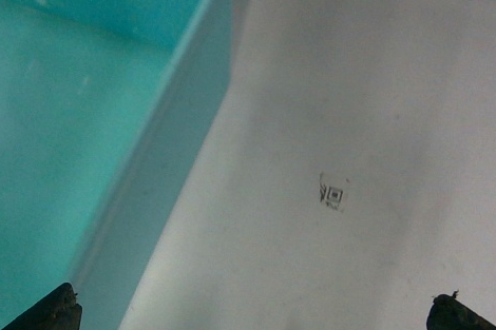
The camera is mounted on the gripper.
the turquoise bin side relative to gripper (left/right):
Left.
